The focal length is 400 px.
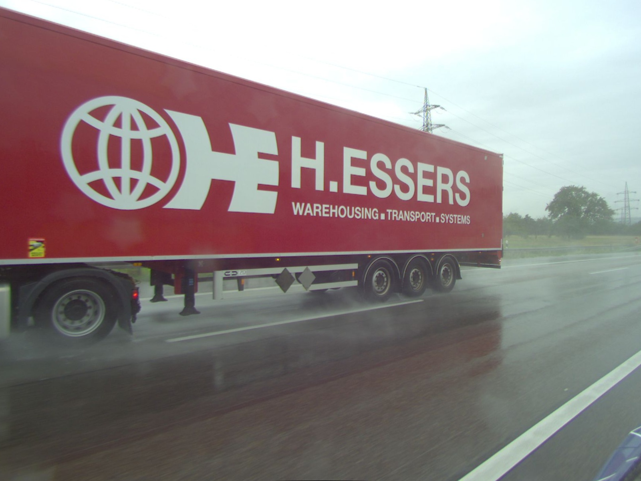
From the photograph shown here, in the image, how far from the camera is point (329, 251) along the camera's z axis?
7.79 metres

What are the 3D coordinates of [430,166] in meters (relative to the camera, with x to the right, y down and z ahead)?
(2.77, -1.80, 9.92)

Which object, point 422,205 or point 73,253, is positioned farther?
point 422,205

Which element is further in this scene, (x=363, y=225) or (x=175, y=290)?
(x=363, y=225)

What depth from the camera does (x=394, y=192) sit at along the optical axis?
9.06 m

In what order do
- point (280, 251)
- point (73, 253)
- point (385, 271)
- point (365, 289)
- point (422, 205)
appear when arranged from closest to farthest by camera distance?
point (73, 253) → point (280, 251) → point (365, 289) → point (385, 271) → point (422, 205)

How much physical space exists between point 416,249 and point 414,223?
2.00ft

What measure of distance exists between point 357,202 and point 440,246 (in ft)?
10.4

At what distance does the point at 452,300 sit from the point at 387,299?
1.41 meters

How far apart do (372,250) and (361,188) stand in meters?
1.30

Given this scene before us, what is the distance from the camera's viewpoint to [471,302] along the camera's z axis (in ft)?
28.5

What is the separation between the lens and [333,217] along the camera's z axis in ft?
26.0

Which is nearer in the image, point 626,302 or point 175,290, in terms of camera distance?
point 175,290

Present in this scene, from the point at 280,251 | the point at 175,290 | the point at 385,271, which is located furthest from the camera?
the point at 385,271

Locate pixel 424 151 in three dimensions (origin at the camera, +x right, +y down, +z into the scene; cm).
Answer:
(258, -211, 976)

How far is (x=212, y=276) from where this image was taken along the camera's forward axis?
8887 millimetres

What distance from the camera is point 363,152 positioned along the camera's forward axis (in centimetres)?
842

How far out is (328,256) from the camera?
31.5 feet

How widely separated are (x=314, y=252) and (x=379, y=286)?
1.86 meters

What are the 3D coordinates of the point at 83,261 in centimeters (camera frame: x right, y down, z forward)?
(-306, 26, 518)

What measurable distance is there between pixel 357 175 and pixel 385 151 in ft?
3.30

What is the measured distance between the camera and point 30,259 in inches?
189

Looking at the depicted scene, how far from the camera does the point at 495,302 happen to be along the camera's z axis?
8.68m
